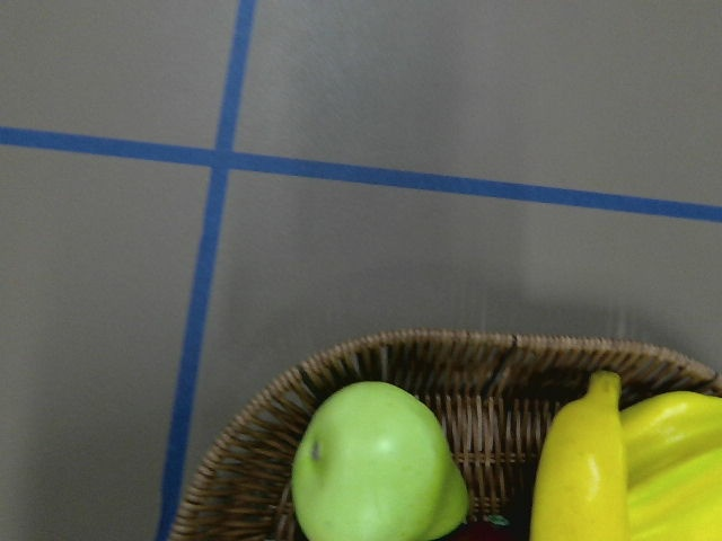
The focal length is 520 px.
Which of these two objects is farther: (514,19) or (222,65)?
(514,19)

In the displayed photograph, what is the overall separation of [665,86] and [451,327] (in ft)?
0.695

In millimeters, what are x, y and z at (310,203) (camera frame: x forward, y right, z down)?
(306, -30, -38)

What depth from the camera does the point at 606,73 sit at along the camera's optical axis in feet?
1.092

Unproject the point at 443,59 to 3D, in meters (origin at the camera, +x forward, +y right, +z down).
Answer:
(0.325, 0.052, -0.131)

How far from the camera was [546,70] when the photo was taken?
0.330 meters

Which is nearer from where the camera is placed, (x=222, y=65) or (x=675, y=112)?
(x=222, y=65)

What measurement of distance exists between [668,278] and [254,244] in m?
0.251

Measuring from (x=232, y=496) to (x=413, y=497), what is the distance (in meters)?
0.088

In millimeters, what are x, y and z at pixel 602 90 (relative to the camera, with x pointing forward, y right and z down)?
(331, 154, -114)

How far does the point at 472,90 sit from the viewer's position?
32.4cm

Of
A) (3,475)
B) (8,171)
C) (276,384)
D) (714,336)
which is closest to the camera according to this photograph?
(276,384)

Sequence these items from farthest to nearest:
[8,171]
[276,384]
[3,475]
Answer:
1. [8,171]
2. [3,475]
3. [276,384]

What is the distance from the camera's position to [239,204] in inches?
11.91

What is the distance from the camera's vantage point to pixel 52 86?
0.302 m

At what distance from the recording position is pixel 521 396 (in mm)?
269

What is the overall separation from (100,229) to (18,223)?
0.045 meters

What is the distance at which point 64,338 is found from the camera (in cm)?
28.5

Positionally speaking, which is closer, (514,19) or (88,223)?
(88,223)

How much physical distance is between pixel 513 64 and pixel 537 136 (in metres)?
0.049

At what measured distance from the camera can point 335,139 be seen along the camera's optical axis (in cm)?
31.2

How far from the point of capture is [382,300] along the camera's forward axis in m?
0.302

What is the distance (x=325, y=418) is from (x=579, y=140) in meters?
0.232
